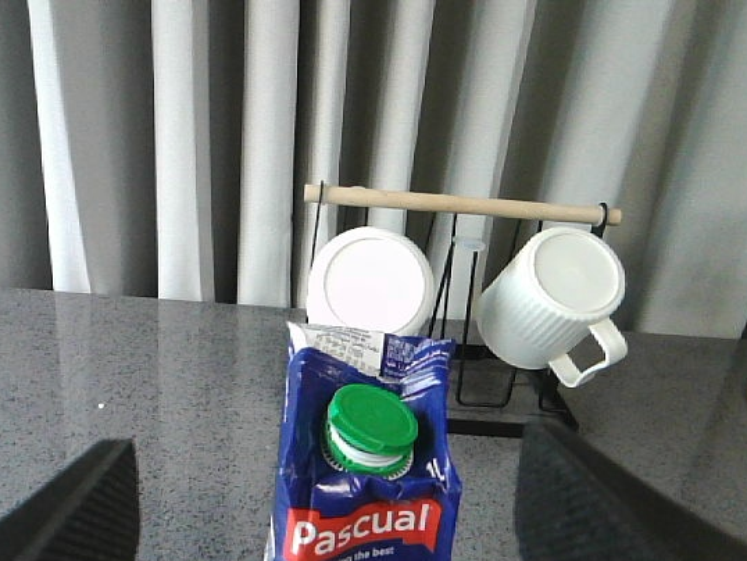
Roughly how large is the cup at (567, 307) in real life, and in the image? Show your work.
Actual size ≈ 11.2 cm
Opposite edges: (517, 366), (615, 254)
Size in pixels = sqrt((615 - 517)^2 + (366 - 254)^2) = 149 px
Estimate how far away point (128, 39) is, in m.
0.630
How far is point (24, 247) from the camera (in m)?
0.713
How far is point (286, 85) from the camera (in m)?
0.605
